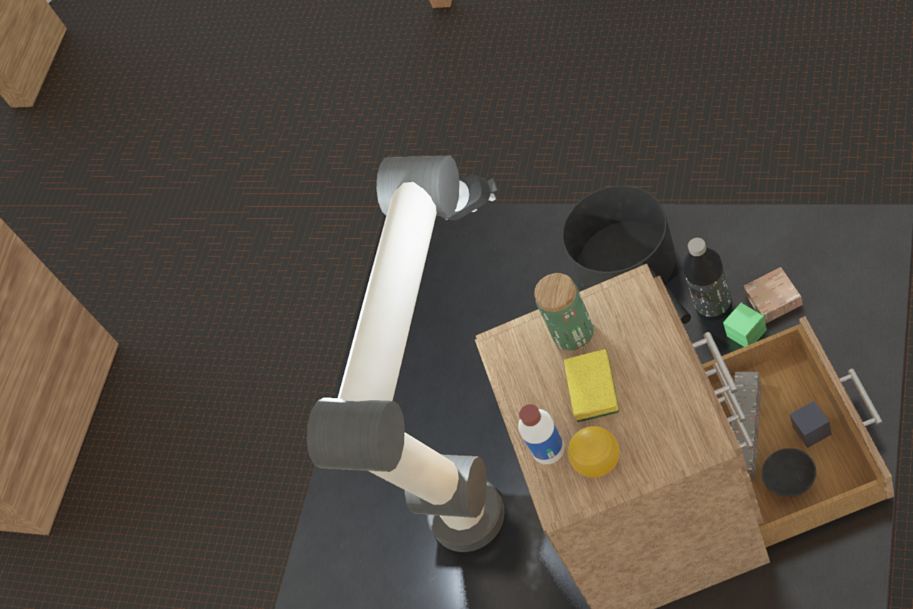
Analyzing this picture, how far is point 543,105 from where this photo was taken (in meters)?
4.40

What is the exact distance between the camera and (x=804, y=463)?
8.196 feet

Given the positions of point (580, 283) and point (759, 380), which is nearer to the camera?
point (759, 380)

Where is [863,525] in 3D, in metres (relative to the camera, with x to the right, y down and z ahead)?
(0.673, 0.365, 2.440)

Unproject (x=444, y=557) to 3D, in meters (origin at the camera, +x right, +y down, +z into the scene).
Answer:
(-0.022, 0.452, 2.635)

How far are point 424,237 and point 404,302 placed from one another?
153 mm

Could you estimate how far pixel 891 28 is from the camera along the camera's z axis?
4.18 meters

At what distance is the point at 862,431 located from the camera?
2427 mm

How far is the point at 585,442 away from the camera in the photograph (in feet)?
7.02

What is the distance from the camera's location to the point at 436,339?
113.91 inches

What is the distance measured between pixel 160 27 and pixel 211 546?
2031mm

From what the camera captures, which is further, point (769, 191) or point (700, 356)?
point (769, 191)

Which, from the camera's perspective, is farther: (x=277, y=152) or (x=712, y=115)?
(x=277, y=152)

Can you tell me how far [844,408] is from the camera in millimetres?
2473

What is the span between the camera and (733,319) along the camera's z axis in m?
2.66

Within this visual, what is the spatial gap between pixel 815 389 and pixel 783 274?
241mm

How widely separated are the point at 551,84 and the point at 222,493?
5.110 ft
